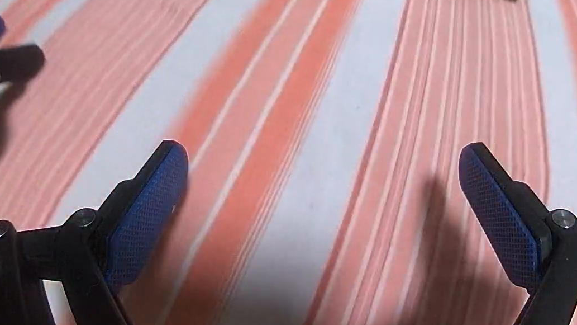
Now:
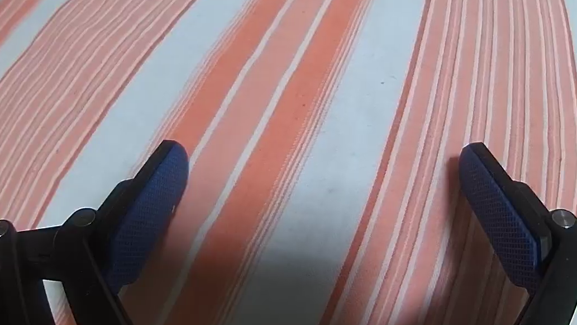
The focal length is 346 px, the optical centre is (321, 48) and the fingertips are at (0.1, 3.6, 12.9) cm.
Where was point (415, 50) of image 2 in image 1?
[388, 77]
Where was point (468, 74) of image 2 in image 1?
[437, 99]
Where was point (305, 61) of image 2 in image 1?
[287, 88]
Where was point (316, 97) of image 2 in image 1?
[297, 120]
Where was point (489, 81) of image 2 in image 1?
[456, 105]
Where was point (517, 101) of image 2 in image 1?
[483, 123]
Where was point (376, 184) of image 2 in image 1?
[351, 199]
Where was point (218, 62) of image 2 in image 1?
[207, 88]
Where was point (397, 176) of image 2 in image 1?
[371, 192]
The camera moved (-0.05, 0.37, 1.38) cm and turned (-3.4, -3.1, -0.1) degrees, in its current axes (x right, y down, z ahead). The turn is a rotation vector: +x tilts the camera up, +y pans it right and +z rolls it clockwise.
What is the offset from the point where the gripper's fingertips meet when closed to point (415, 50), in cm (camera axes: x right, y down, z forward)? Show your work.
Same point in image 1: (388, 77)
Lens distortion: small
With the camera's turn undone = (388, 77) rotated by (3.4, 3.1, 0.1) degrees = (407, 57)
Parallax in x = 407 − 415 = -8 px, too small to triangulate
Depth by eye ≈ 14.8 cm
Right of the camera ≈ 4.2 cm
Down from the camera ≈ 0.1 cm
Offset = (right, down, depth) − fingertips = (4.2, 0.1, 14.8) − (0.1, 3.6, 12.9) = (4.1, -3.5, 1.9) cm
Between the fingers? no
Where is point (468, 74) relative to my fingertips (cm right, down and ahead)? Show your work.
Same point in image 1: (437, 99)
Lens distortion: too large to triangulate
Depth by eye ≈ 13.9 cm
Right of the camera ≈ 6.3 cm
Down from the camera ≈ 1.1 cm
Offset = (right, down, depth) − fingertips = (6.3, 1.1, 13.9) − (0.1, 3.6, 12.9) = (6.2, -2.5, 1.0) cm
Between the fingers? no
